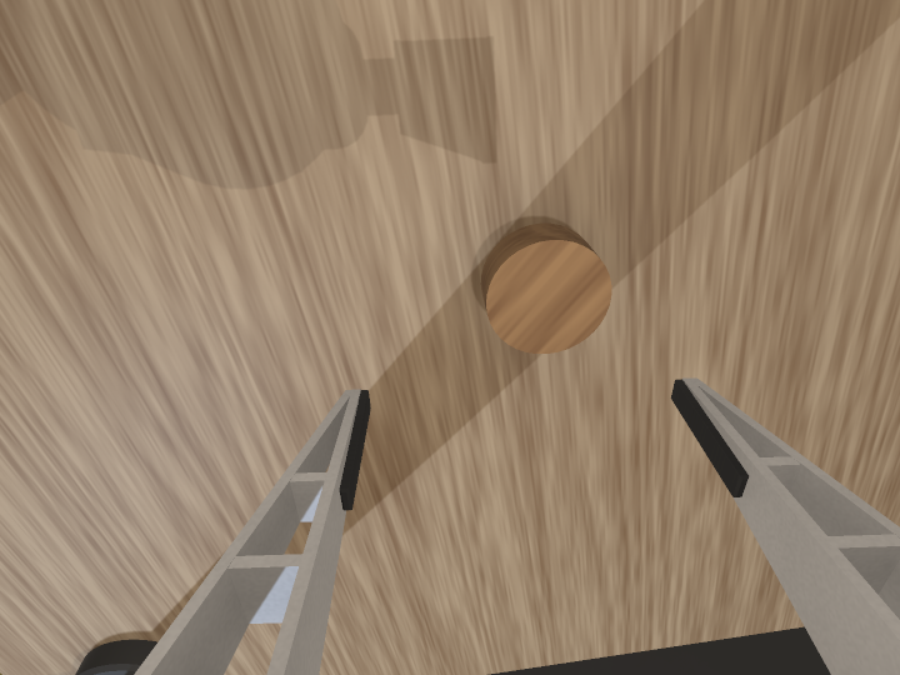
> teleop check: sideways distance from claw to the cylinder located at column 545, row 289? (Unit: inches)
1.1 inches to the right
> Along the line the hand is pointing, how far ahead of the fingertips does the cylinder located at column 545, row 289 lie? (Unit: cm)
Approx. 11.5 centimetres
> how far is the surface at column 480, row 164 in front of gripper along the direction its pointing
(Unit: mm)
Approx. 137 millimetres
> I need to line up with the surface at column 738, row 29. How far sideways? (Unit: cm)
9.9 centimetres to the right
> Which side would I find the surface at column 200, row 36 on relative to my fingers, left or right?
Left
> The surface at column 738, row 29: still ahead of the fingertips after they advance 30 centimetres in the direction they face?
Nope
